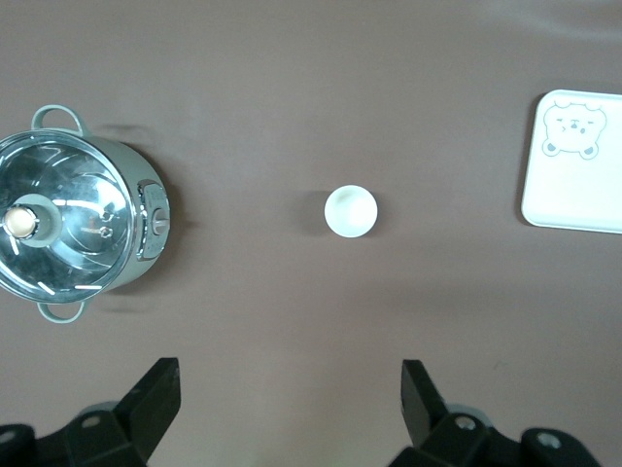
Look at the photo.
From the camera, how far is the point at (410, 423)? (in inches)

About 5.3in.

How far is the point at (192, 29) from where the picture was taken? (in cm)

Somewhere near 61.0cm.

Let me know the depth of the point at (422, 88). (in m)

I'd estimate 0.615m.

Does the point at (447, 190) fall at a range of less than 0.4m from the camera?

No.

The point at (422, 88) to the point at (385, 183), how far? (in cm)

I get 16.5cm.

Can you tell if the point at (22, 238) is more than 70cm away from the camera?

No.

